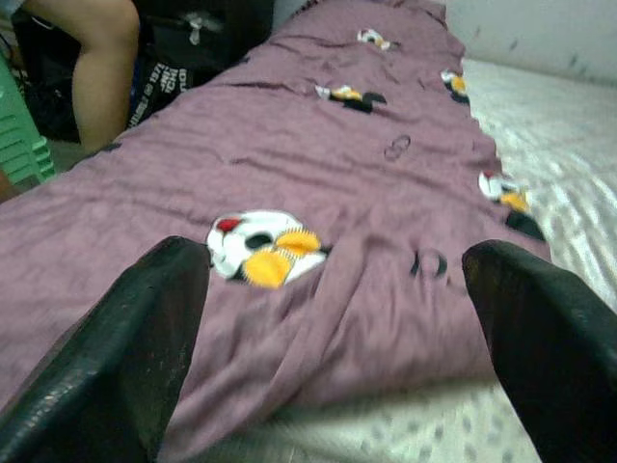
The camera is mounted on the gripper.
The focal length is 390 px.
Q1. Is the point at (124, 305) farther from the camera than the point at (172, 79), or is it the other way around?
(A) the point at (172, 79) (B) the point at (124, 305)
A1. (A) the point at (172, 79)

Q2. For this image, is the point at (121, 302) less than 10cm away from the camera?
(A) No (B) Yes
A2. (B) Yes

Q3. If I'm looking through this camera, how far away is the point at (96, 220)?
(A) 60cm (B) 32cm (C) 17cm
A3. (B) 32cm

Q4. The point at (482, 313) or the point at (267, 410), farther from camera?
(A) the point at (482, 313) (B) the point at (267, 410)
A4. (B) the point at (267, 410)

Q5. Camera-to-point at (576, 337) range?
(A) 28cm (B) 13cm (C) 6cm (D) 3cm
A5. (C) 6cm

